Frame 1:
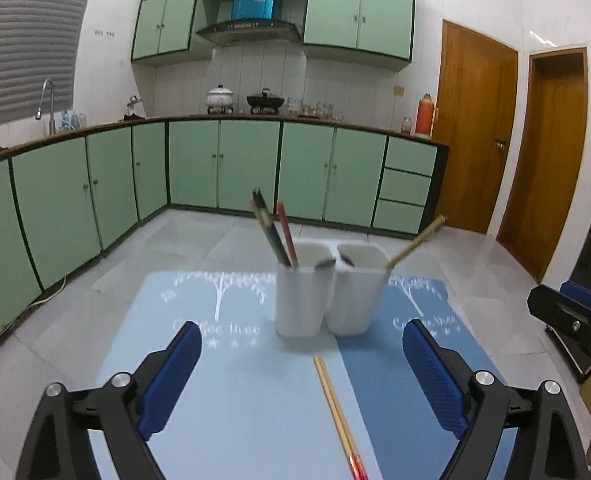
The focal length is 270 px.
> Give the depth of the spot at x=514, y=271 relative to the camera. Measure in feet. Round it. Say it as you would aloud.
Six feet.
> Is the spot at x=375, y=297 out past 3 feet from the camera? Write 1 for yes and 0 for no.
0
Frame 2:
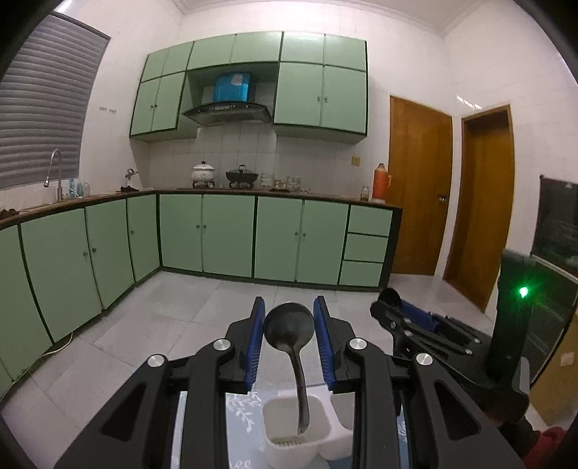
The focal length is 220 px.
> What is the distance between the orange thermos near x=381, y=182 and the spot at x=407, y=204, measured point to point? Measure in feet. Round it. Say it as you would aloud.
Two feet.
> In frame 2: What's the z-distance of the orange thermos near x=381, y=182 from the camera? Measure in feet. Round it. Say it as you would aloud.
Six feet.
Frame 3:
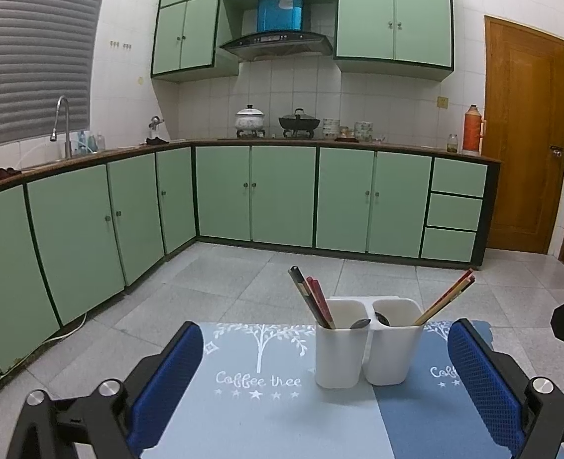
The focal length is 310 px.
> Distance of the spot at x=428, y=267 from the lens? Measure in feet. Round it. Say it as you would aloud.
Six feet.
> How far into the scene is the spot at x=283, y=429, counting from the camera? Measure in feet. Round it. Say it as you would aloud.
One foot.
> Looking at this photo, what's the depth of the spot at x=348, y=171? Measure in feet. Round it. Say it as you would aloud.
Six feet.
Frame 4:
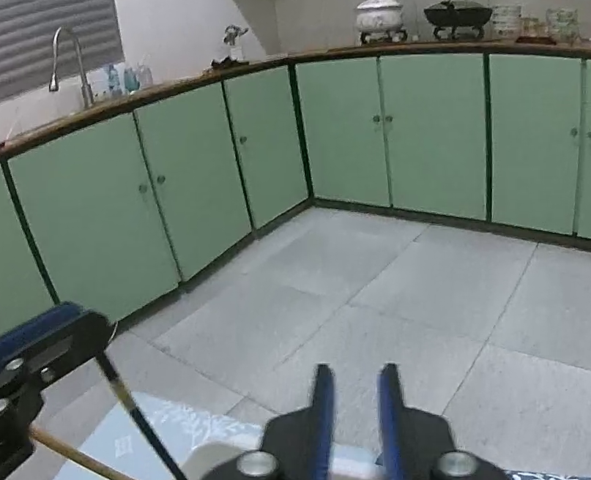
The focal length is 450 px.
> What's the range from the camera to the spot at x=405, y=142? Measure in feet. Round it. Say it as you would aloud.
Six feet.
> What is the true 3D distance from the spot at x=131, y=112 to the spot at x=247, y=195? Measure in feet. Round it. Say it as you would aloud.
Two feet.
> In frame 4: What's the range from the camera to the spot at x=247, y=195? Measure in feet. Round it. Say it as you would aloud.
Seven feet.
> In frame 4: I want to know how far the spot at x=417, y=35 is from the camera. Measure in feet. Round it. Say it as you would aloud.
Seven feet.
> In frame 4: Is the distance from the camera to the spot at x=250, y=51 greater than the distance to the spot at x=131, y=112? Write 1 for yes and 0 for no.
1
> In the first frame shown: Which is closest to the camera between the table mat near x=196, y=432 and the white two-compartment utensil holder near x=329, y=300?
The table mat.
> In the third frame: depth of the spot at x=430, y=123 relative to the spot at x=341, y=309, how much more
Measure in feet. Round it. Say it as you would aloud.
Six feet.
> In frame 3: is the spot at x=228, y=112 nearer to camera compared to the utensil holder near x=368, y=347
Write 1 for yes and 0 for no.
0
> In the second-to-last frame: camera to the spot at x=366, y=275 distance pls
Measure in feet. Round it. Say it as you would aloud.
Six feet.
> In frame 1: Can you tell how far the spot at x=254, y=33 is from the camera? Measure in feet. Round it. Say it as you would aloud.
Five feet.
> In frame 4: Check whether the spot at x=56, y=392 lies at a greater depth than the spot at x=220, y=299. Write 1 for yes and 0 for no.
0
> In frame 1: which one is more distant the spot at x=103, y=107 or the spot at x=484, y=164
The spot at x=484, y=164.
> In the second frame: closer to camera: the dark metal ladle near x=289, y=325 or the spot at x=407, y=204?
The dark metal ladle near x=289, y=325.
